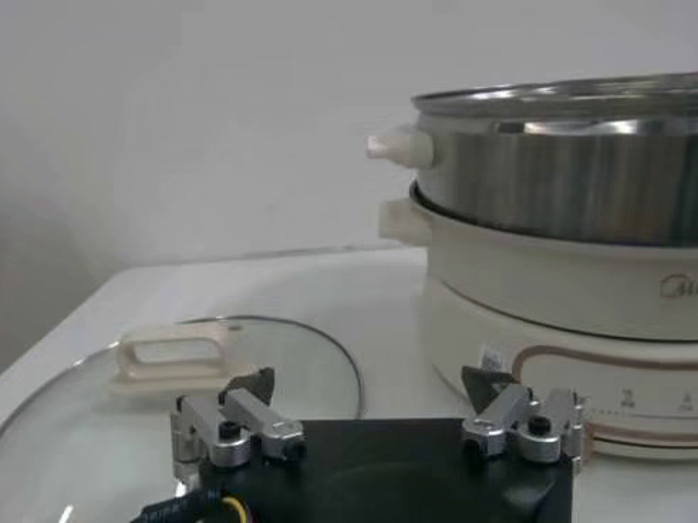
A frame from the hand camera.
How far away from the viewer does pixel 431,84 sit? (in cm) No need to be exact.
61 centimeters, roughly.
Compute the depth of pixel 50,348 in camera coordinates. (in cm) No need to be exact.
It's roughly 48 centimeters from the lens.
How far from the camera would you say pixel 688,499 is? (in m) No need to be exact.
I'd say 0.27 meters.
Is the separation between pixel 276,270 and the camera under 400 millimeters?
Nope.
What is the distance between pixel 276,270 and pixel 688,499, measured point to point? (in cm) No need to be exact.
Around 49 centimeters, point to point.
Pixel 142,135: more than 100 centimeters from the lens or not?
Nope.
